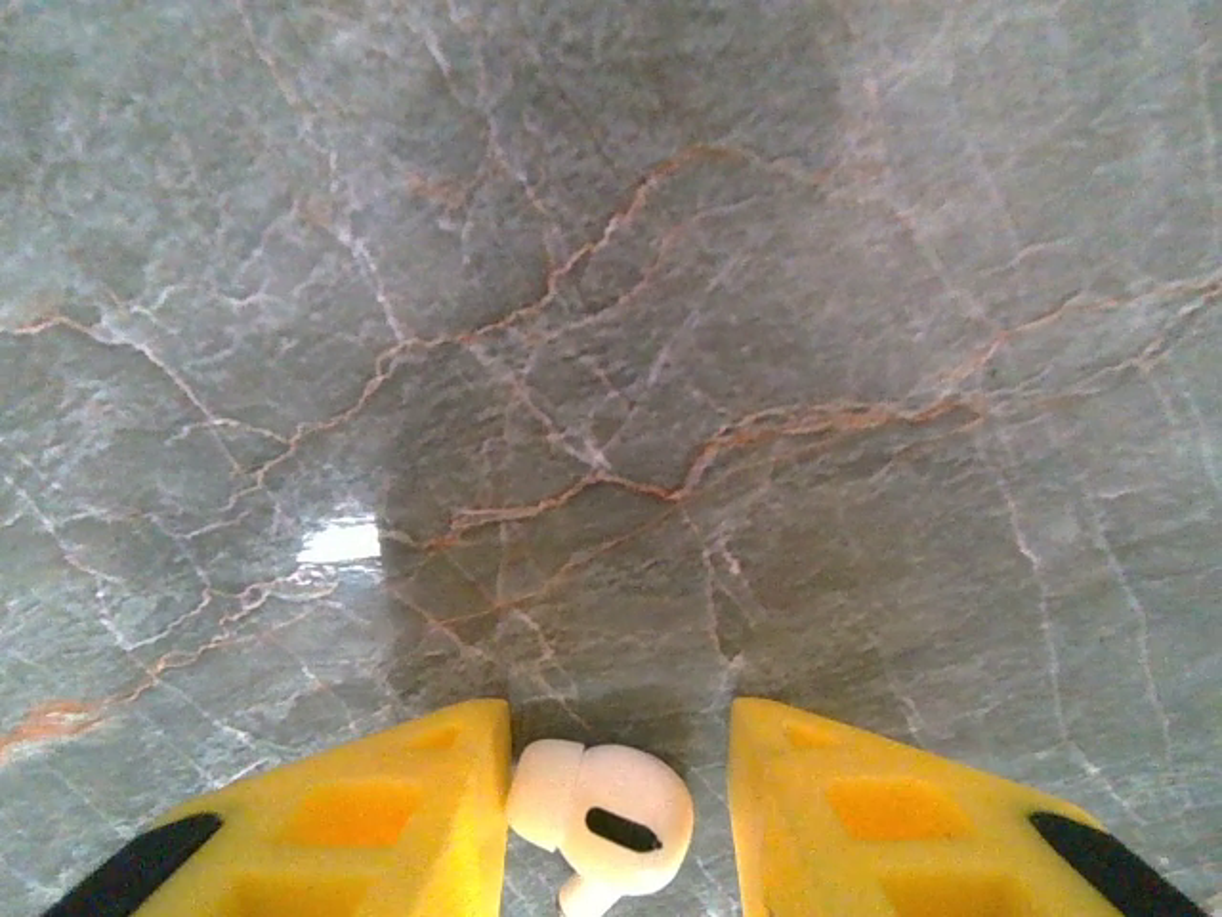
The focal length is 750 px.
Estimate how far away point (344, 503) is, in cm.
8.1
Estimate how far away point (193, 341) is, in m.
0.073
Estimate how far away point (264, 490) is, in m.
0.080
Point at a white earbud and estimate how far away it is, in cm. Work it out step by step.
Pixel: (608, 807)
Endpoints: (544, 848), (673, 770)
Size in pixels = sqrt((673 - 544)^2 + (848 - 770)^2) = 151 px
True size: about 1.7 cm
Distance from the camera = focal length * true size / size in pixels = 750 * 1.7 / 151 = 8.4 cm
